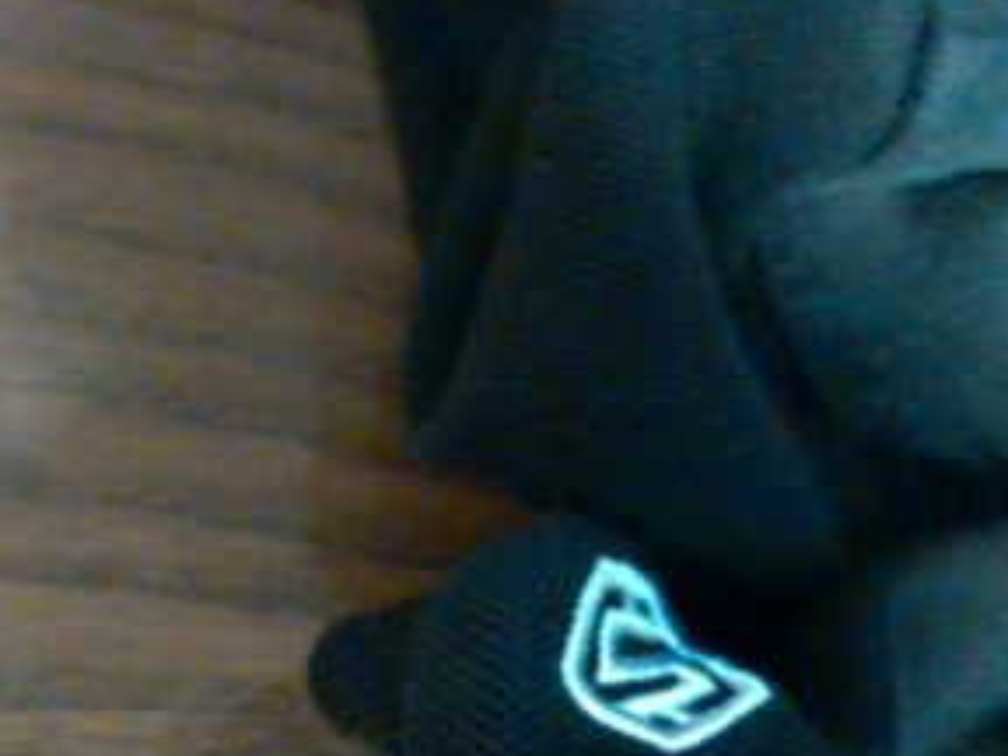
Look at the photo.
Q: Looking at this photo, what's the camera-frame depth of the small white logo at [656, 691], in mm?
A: Along the camera's viewing axis, the small white logo at [656, 691] is 79 millimetres out.
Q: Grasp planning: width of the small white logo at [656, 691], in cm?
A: The small white logo at [656, 691] has a width of 1.2 centimetres.
